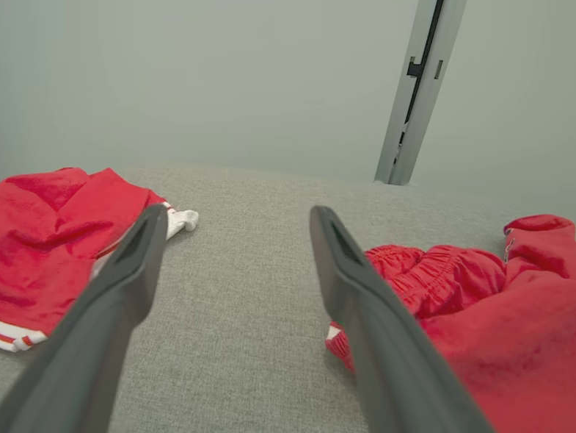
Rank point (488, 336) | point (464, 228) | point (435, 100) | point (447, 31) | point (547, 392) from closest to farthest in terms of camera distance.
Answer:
point (488, 336)
point (547, 392)
point (464, 228)
point (447, 31)
point (435, 100)

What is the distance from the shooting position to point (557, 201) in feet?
2.736

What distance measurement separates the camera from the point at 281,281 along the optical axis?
30.0 centimetres

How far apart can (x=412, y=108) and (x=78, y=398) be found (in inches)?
31.31

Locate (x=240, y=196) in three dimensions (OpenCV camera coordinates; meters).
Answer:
(-0.056, -0.024, 0.416)

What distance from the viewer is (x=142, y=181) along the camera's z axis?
43.8 centimetres

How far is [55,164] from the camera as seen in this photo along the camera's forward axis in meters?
0.800

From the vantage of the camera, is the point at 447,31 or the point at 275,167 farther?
the point at 275,167

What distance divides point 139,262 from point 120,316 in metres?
0.013

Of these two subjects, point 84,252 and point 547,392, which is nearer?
point 547,392

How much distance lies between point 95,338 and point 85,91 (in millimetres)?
827

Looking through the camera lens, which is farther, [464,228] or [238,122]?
[238,122]

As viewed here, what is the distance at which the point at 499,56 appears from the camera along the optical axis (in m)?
0.698

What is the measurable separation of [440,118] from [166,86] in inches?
22.10

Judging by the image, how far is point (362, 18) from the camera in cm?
66.1

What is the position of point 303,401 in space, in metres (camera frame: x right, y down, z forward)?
(0.008, 0.110, 0.222)

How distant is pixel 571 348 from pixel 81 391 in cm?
26.6

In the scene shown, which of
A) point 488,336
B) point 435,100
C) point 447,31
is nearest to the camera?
point 488,336

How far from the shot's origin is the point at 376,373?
0.068 meters

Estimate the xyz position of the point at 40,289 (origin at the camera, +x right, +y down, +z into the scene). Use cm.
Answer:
(-17.4, 5.3, 22.9)

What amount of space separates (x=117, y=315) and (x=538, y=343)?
23.3 cm

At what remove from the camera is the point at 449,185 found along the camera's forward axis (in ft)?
2.703

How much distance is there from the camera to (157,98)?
72.8 cm
